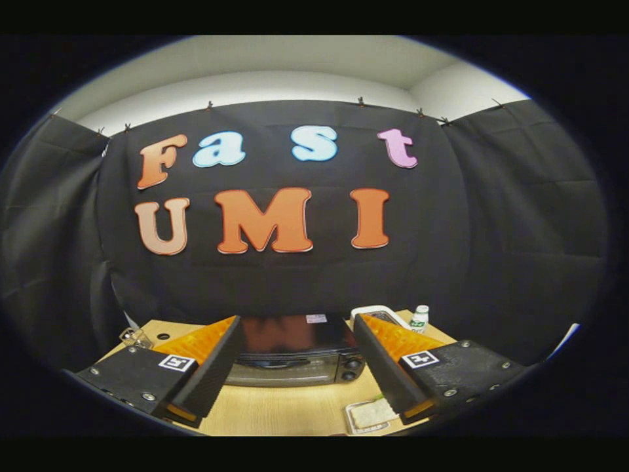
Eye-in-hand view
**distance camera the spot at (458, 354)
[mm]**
65 mm

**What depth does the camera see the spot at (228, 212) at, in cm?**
74 cm

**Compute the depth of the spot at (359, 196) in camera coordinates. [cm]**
81 cm

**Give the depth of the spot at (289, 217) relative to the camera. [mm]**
774 mm

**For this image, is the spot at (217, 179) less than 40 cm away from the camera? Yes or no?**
no

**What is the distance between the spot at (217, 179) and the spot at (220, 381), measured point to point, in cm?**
81 cm

